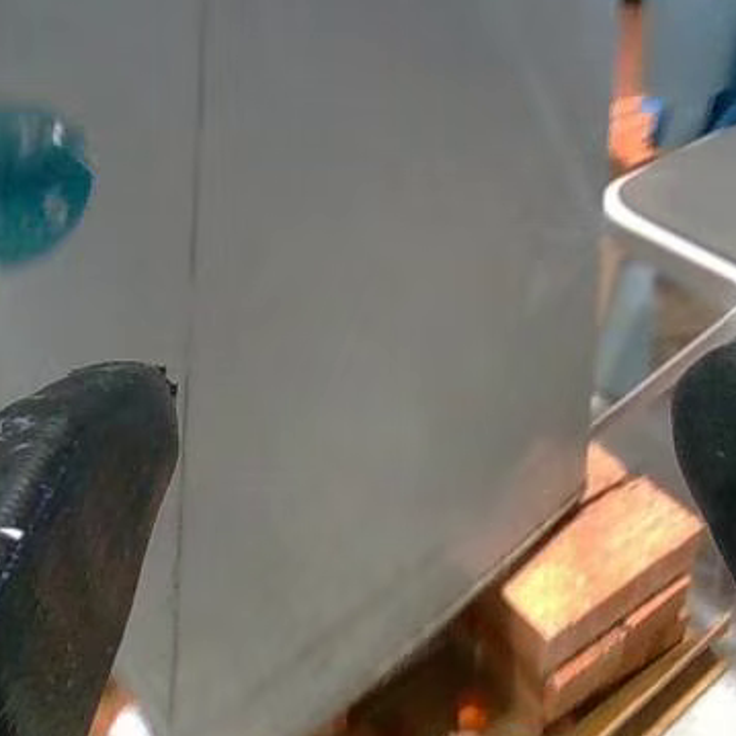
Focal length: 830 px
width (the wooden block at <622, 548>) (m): 0.094
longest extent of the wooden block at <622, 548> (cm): 21.4
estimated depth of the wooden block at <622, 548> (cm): 78.3
